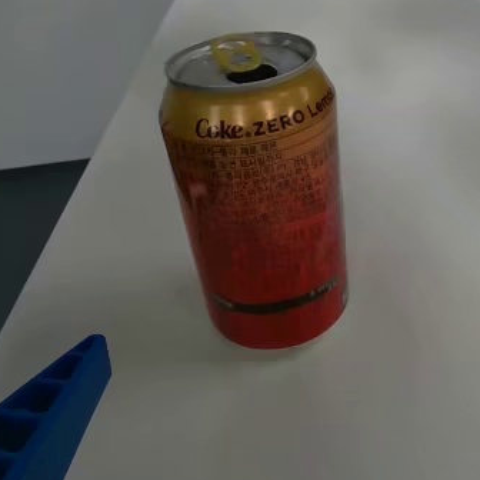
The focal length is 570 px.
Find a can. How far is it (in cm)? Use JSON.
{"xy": [256, 193], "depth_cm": 19.6}
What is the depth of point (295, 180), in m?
0.198
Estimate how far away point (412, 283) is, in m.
0.272
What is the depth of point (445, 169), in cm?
36.3
